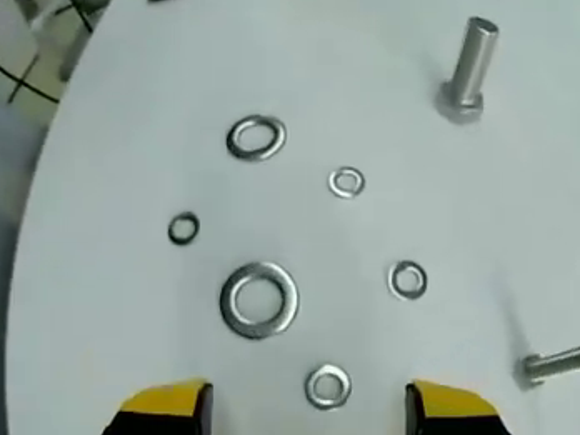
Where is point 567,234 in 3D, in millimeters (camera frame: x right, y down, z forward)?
(155, 7, 154)

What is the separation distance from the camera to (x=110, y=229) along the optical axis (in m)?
0.18

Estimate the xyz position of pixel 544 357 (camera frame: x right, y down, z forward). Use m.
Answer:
(0.109, 0.058, 0.114)

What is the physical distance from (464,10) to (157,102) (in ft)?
0.97

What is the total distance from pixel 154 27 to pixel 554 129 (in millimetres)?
356

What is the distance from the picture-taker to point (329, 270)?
0.519 feet

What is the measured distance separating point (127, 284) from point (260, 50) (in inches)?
7.54

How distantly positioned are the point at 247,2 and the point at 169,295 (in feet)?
0.93

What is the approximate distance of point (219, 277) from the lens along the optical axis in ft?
0.53

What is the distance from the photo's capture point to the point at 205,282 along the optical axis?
0.527ft

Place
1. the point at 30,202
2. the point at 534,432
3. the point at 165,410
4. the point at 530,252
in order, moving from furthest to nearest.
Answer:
the point at 30,202, the point at 530,252, the point at 534,432, the point at 165,410

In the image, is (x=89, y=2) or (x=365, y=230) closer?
(x=365, y=230)

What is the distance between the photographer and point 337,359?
0.453 feet

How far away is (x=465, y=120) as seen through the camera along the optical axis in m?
0.20

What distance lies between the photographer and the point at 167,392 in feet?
0.31

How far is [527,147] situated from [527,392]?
0.481ft

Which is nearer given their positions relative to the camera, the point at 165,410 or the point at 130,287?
the point at 165,410

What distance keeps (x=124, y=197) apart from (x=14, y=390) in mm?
135

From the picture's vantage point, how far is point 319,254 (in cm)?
16.3

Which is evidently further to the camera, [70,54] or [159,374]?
[70,54]

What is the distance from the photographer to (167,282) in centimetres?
16.2

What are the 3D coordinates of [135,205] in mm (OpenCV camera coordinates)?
(-87, -7, 187)

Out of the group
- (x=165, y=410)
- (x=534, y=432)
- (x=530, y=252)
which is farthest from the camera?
(x=530, y=252)
